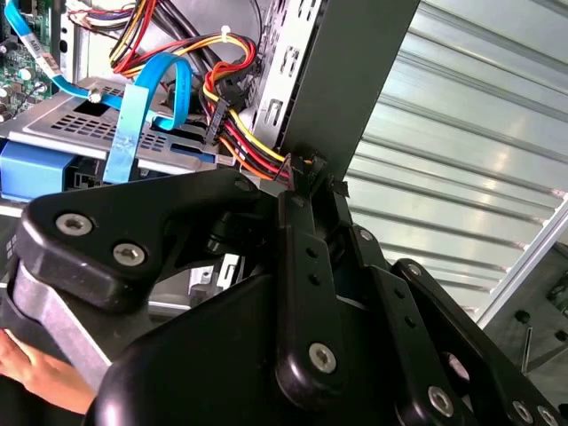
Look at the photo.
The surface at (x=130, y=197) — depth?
8.4 cm.

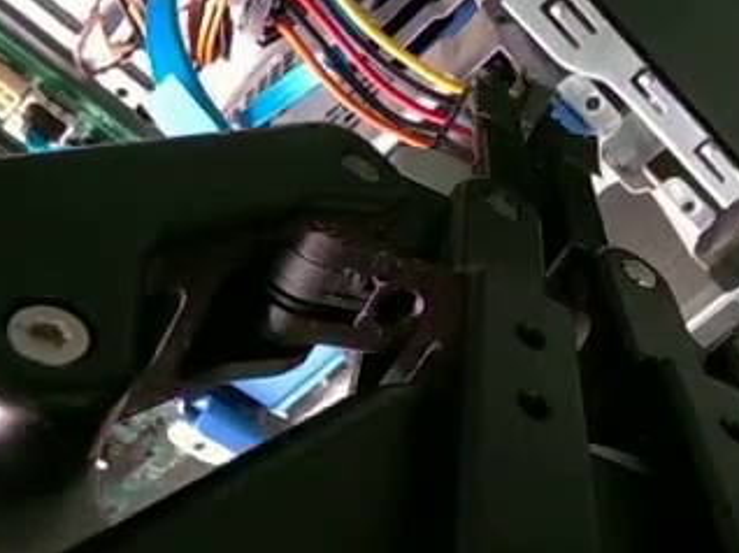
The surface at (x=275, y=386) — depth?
23.0 cm.

